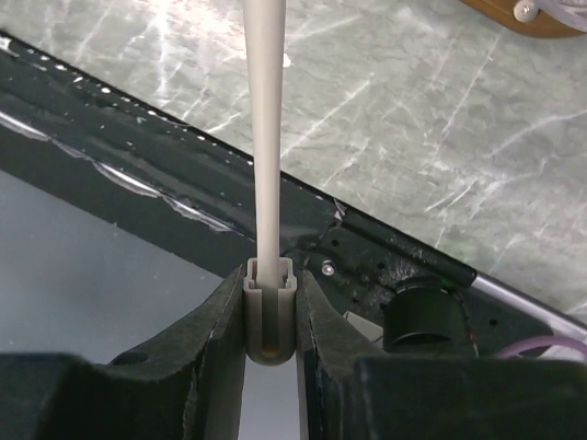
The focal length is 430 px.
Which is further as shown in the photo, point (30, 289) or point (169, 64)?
point (30, 289)

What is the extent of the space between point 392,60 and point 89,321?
0.387 m

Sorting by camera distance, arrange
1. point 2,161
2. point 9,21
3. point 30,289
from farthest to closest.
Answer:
point 30,289
point 2,161
point 9,21

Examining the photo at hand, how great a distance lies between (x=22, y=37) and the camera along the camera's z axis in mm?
315

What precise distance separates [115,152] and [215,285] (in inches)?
5.55

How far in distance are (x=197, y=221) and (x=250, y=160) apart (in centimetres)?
7.1

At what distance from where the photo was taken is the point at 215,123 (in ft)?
1.037

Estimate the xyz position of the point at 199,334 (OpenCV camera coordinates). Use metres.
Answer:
(-0.019, 0.023, 0.086)

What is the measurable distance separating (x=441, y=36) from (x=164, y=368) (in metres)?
0.261

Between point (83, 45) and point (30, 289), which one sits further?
point (30, 289)

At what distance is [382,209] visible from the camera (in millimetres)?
323

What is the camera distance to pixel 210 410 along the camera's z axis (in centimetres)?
6.7

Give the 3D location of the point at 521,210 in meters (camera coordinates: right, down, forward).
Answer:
(0.160, -0.007, 0.302)

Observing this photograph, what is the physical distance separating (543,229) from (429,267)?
8.3 centimetres

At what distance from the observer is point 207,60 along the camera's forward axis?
11.64 inches

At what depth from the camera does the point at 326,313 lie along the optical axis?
99 mm

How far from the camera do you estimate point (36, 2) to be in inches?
11.80

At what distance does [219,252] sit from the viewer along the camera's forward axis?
366 mm

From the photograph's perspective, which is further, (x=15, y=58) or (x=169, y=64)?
(x=15, y=58)

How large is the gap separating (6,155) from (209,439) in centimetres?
38.8

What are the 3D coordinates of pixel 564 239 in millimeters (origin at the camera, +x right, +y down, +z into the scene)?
(193, 14, 306)

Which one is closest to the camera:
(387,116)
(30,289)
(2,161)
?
(387,116)

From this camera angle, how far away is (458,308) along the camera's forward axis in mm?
315
